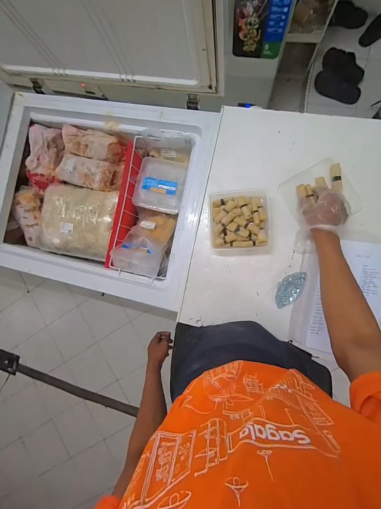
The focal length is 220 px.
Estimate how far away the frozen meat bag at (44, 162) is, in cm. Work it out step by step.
Edges: (47, 126), (40, 190)
Actual size ≈ 26.9 cm
Apparent size = √((47 - 40)² + (190 - 126)²) = 64 px
Depth = focal length · actual size / apparent size = 220 · 26.9 / 64 = 92.5 cm
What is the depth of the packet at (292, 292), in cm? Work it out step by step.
Edges: (304, 272), (277, 308)
Actual size ≈ 12.4 cm
Apparent size = √((304 - 277)² + (308 - 272)²) = 45 px
Depth = focal length · actual size / apparent size = 220 · 12.4 / 45 = 60.6 cm
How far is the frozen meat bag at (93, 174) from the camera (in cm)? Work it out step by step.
Edges: (57, 166), (120, 181)
Actual size ≈ 26.0 cm
Apparent size = √((120 - 57)² + (181 - 166)²) = 65 px
Depth = focal length · actual size / apparent size = 220 · 26.0 / 65 = 88.0 cm
